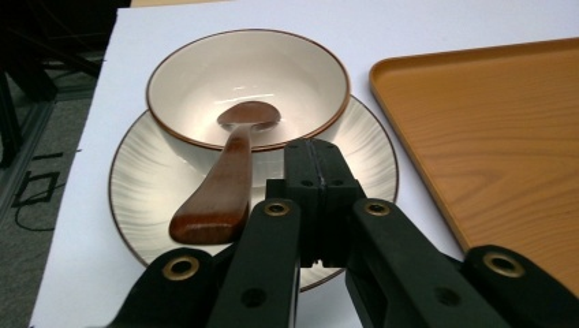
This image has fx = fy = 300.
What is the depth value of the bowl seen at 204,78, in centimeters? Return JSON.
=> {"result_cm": 20.8}
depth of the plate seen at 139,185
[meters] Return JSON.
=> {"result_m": 0.190}
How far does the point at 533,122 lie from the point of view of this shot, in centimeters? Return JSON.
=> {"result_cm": 25.3}
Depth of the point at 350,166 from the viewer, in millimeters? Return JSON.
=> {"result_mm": 213}
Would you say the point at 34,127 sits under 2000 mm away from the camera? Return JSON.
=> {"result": true}
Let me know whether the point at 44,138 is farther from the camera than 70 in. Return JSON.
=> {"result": false}
